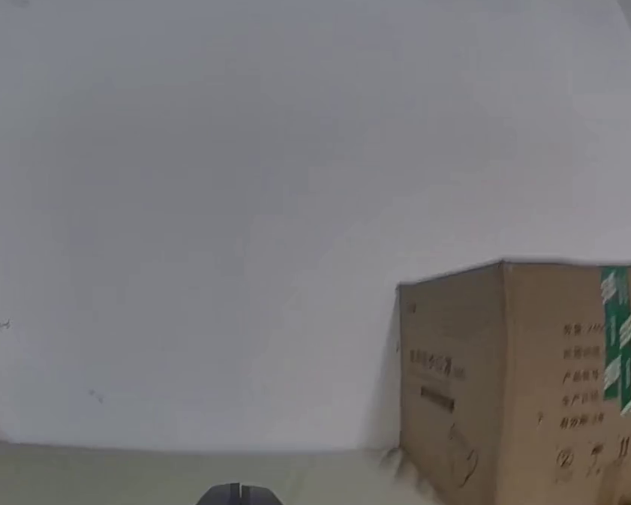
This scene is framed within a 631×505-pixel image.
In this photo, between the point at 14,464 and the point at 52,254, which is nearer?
the point at 14,464

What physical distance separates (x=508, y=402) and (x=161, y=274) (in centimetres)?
99.3

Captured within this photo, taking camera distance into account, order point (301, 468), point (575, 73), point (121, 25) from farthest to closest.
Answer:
1. point (575, 73)
2. point (121, 25)
3. point (301, 468)

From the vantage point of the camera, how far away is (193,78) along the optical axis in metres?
1.338

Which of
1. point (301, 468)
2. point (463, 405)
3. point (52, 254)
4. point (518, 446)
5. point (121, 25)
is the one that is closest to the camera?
point (518, 446)

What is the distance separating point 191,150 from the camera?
129.6cm

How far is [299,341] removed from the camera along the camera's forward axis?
4.091 ft

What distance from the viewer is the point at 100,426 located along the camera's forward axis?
1.121 meters

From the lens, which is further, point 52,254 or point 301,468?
point 52,254

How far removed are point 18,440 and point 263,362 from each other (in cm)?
87.8

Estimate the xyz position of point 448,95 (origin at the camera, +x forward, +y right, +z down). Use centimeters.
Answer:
(144.8, 48.5, -56.2)

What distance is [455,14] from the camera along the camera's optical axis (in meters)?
1.523

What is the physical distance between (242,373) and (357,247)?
0.514 metres

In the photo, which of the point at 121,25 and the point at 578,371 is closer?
the point at 578,371

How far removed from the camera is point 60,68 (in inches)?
50.68

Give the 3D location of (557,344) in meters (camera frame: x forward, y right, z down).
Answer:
(0.678, 0.434, 0.146)

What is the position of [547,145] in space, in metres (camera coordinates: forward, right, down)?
(1.477, 0.889, -0.423)

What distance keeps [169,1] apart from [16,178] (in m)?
0.860

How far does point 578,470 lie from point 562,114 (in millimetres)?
1371

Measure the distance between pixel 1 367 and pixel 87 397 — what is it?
339mm

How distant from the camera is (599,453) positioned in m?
0.657

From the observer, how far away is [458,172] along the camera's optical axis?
1401 mm

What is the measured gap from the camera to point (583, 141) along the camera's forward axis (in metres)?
1.511
